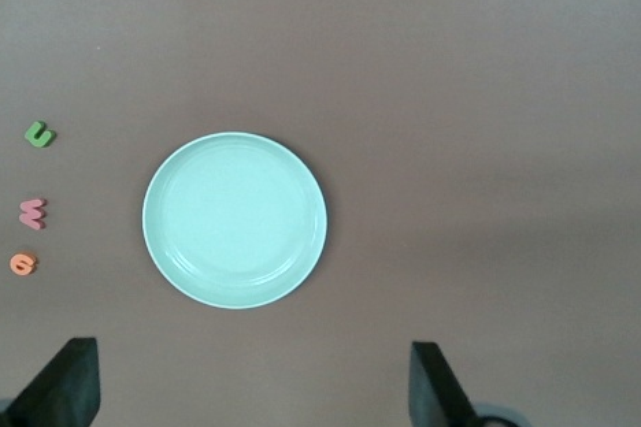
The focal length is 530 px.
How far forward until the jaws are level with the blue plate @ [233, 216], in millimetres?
426 millimetres

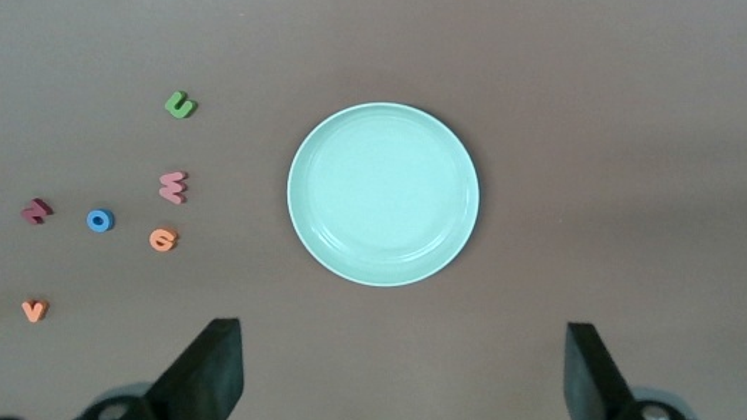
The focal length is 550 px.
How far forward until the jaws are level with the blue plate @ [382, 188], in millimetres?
425 millimetres

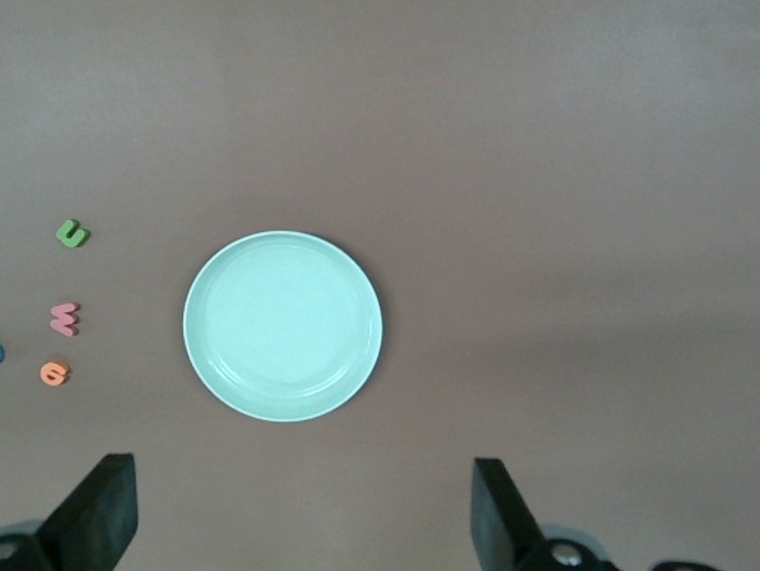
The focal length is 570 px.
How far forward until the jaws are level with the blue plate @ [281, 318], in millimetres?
425 millimetres

